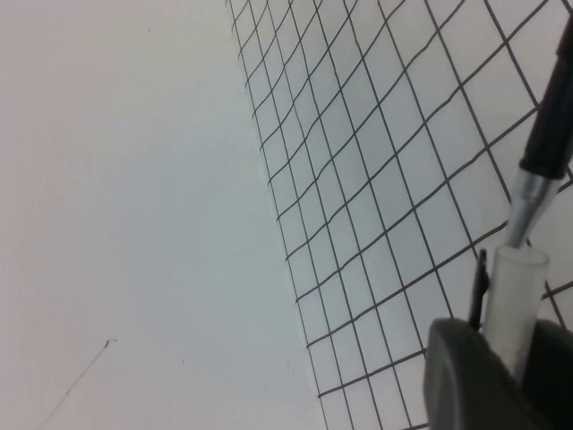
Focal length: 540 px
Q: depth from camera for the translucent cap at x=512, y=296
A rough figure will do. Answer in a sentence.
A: It's about 11 centimetres away.
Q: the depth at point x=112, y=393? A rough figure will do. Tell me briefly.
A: About 46 centimetres from the camera.
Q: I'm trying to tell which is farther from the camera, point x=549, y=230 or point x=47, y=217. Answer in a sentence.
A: Point x=47, y=217 lies farther out.
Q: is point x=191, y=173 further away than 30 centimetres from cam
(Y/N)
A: Y
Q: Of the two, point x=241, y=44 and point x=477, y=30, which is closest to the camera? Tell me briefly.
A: Should be point x=477, y=30.
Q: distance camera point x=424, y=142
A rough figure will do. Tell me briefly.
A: 48 centimetres.
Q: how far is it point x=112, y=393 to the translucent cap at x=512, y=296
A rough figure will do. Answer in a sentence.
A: They're about 41 centimetres apart.
